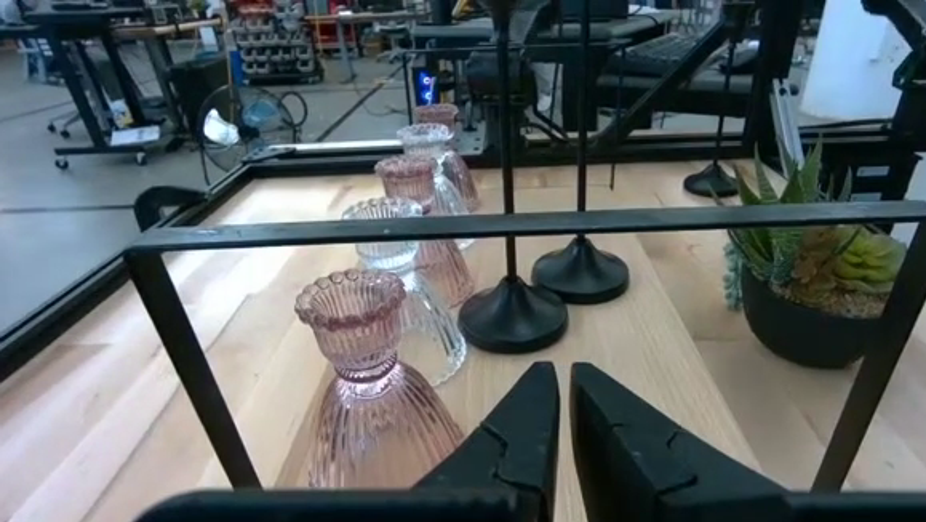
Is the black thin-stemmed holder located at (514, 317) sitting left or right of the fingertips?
left
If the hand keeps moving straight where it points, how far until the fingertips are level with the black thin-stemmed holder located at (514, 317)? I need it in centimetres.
about 24.8cm
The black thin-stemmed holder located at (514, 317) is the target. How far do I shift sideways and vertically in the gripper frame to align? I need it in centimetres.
left: 1.3cm, down: 8.9cm
